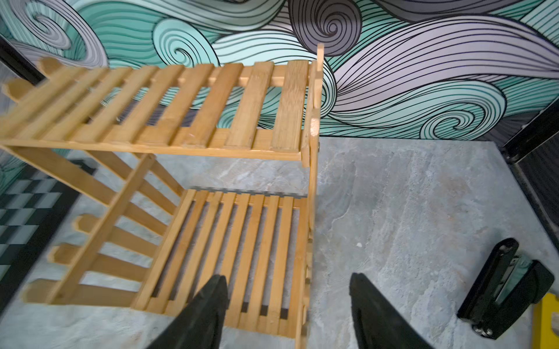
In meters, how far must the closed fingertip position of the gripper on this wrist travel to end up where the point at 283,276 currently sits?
0.249

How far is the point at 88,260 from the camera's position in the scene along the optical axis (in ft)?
0.835

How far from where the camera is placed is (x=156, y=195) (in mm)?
349

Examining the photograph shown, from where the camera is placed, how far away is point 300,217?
0.374 metres

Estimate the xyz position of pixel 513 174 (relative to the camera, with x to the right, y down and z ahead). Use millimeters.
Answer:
(482, 5, 412)

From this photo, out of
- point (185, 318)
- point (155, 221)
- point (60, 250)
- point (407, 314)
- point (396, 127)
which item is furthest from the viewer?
point (396, 127)

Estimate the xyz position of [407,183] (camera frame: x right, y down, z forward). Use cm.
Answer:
(25.7, 2.2, 41.0)

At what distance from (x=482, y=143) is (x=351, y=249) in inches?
15.45

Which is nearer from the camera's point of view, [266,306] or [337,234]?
[266,306]

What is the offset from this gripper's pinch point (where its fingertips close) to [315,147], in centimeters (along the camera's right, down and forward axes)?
(2.0, -6.6, 3.7)

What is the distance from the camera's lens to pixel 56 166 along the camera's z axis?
21.6 cm

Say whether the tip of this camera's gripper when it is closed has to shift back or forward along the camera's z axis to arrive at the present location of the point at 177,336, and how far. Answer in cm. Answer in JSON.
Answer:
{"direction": "back", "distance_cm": 3.2}

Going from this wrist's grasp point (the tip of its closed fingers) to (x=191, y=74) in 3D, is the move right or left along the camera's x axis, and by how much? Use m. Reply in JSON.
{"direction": "left", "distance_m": 0.094}

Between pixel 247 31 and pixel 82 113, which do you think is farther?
pixel 247 31

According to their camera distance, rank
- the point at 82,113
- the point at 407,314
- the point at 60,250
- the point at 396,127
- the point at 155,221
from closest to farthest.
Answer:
the point at 82,113 → the point at 60,250 → the point at 407,314 → the point at 155,221 → the point at 396,127

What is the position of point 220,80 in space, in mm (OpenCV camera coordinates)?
(-60, -80, 184)

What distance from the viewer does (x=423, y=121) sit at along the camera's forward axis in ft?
1.503

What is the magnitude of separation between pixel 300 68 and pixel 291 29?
0.787 feet

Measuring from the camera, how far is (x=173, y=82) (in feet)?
0.635

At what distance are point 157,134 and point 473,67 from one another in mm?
515

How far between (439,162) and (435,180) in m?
0.050

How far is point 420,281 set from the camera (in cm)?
31.7

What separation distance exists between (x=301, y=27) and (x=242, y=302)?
1.483ft

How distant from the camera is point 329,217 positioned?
0.384 meters

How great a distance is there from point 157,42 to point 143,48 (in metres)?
0.041

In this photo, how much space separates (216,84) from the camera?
0.180 m
